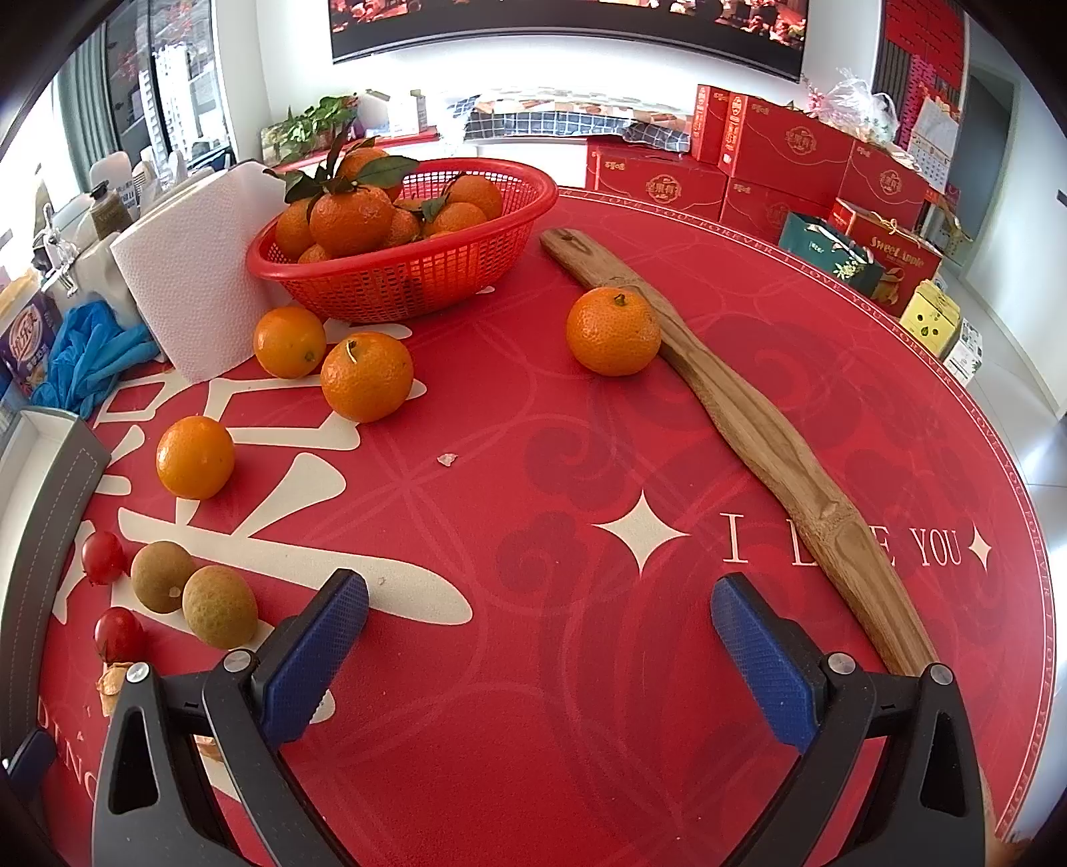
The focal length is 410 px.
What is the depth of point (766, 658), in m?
0.07
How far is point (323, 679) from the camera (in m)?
0.08
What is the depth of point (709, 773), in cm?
8.0
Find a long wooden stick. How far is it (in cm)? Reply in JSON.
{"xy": [750, 423], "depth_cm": 14.2}
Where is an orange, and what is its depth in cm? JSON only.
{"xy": [613, 329], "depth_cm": 14.6}
